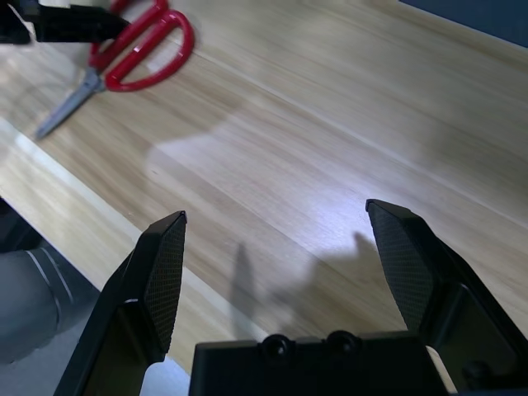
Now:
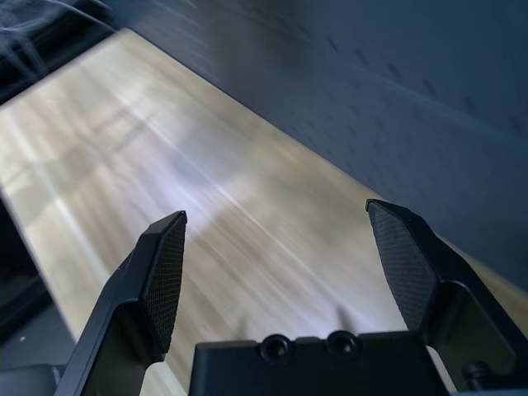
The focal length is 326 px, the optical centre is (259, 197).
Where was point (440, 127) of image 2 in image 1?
out of view
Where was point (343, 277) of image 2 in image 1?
[296, 79]
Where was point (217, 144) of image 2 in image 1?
out of view
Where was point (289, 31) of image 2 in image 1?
out of view
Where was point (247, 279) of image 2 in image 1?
[189, 111]
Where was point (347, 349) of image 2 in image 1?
on the gripper
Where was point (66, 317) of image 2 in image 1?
[12, 202]
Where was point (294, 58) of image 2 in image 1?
out of view
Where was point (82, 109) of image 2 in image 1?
out of view
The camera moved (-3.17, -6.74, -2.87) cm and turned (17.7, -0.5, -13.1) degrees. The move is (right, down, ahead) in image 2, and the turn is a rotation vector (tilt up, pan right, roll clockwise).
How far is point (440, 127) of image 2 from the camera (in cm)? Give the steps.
In image 1: out of view, so can't triangulate
Depth ≈ 19.4 cm
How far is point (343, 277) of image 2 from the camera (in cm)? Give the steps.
In image 1: (296, 79)
Lens distortion: small
With the camera's turn undone = (296, 79) rotated by (-17.7, 0.5, 13.1) degrees = (310, 195)
Disparity in y = 195 - 277 = -82 px
Pixels from centre = 195 - 197 = -2 px
Depth = (focal length × move down - pixels from centre × move ahead) / disparity = (326 × (-6.74) - (-2) × (-2.87)) / (-82) = (-2197.24 - 5.74) / (-82) = -2202.98 / (-82) = 26.9 cm
